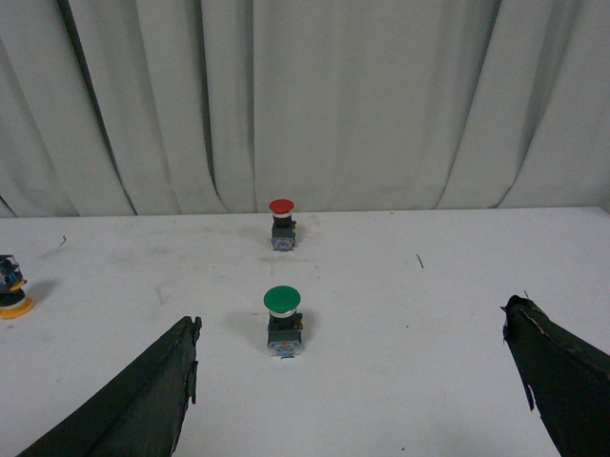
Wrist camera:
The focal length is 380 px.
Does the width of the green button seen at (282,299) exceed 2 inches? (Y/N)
N

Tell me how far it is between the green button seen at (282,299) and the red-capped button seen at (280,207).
8 inches

